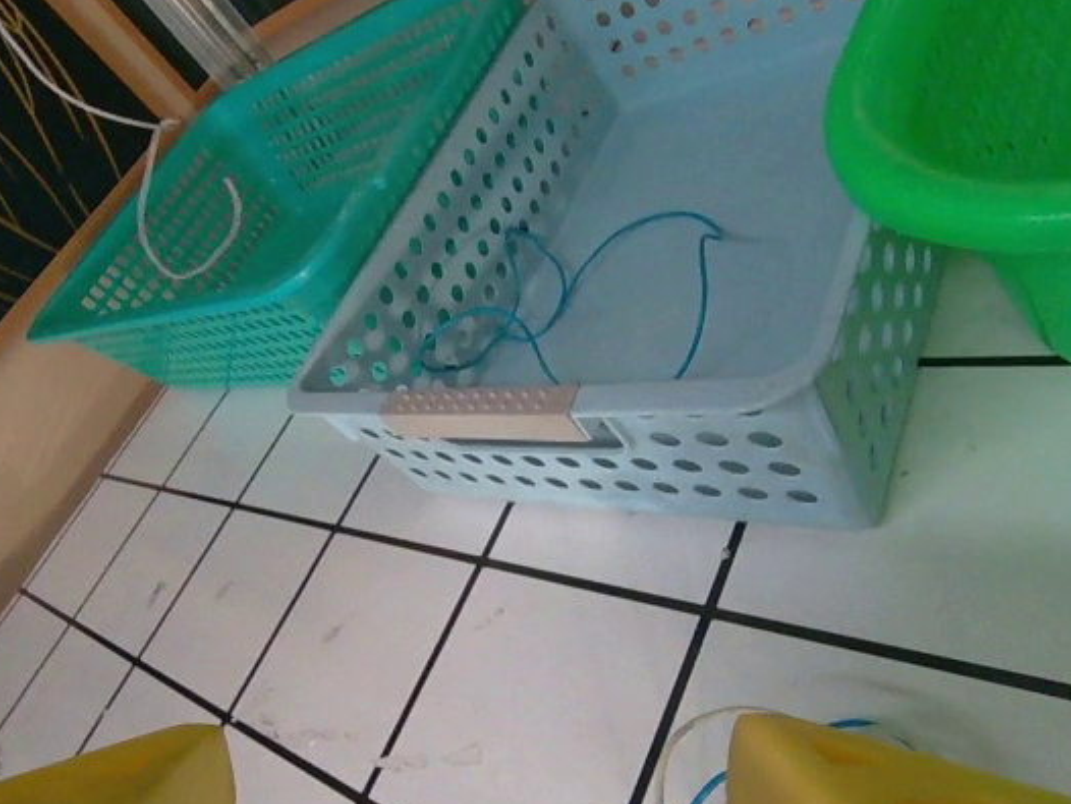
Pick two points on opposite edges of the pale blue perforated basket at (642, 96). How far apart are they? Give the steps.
Real size ≈ 21.2 cm
Edges: (402, 209), (941, 256)
Size in pixels = √((941 − 402)² + (256 − 209)²) = 541 px
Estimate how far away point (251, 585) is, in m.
0.410
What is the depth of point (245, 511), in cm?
45.6
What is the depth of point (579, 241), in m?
0.409
